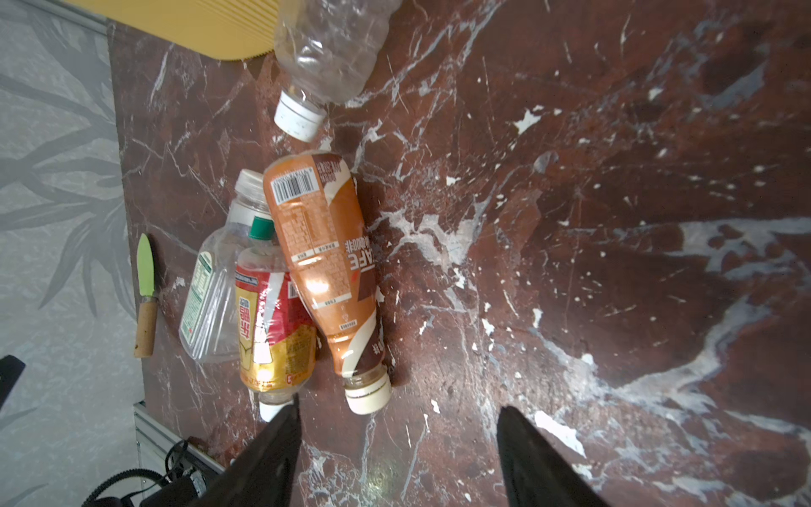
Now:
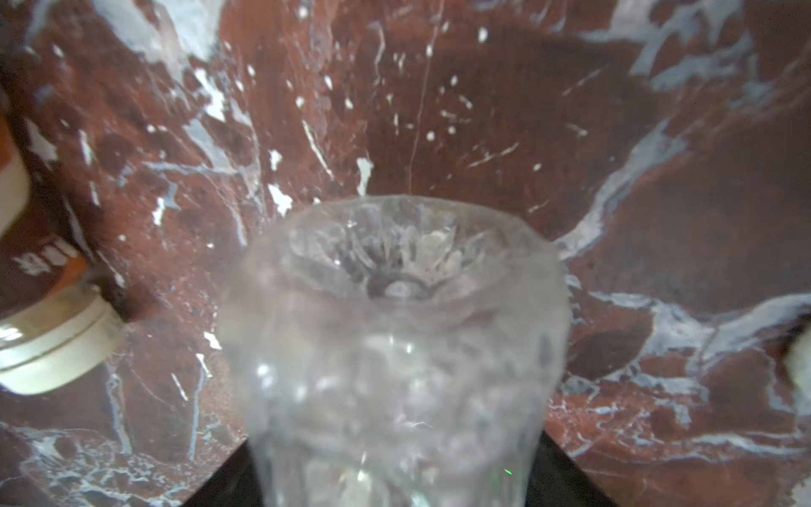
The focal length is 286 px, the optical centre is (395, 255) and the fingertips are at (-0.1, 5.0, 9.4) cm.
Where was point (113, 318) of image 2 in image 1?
[390, 382]
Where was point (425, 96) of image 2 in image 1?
[572, 280]
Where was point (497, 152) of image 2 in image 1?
[622, 309]
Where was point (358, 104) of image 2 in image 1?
[533, 283]
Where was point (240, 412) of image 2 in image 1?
[443, 464]
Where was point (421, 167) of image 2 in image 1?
[572, 314]
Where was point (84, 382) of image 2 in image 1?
[356, 421]
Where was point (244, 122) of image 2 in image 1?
[473, 289]
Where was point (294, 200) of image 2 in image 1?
[495, 327]
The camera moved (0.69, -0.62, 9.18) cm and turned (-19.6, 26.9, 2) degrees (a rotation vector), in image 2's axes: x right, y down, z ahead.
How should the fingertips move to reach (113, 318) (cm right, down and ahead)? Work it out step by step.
Same point in image 1: (390, 382)
Lens distortion: small
Without the rotation = (390, 382) rotated by (19.6, -26.9, -2) degrees = (253, 286)
Shift in x = 253 - 113 = 140 px
Pixels from centre = 253 - 395 = -142 px
Depth = (focal length × move right - pixels from centre × move ahead) / shift = (286 × 0.69 - (-142) × 9.18) / 140 = (197.34 - (-1303.56)) / 140 = 1500.9 / 140 = 10.7 cm
Right of the camera ≈ -10.6 cm
Down from the camera ≈ 2.2 cm
From the fingertips = (right, down, depth) - fingertips = (-10.6, 2.2, 10.7) - (-0.1, 5.0, 9.4) = (-10.5, -2.8, 1.3) cm
Between the fingers? no
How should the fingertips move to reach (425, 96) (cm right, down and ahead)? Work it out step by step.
Same point in image 1: (572, 280)
Lens distortion: small, but non-square pixels can throw off triangulation
Depth by eye ≈ 7.5 cm
Right of the camera ≈ 0.8 cm
Down from the camera ≈ -3.9 cm
From the fingertips = (right, down, depth) - fingertips = (0.8, -3.9, 7.5) - (-0.1, 5.0, 9.4) = (0.9, -8.9, -1.9) cm
Between the fingers? no
